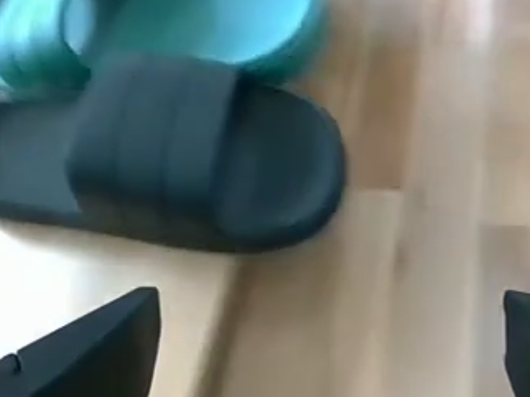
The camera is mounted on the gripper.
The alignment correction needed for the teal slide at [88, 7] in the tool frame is 5.3 inches to the left and 2.7 inches up.
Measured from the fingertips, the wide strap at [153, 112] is 6.5 inches away.
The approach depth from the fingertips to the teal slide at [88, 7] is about 9.9 inches.
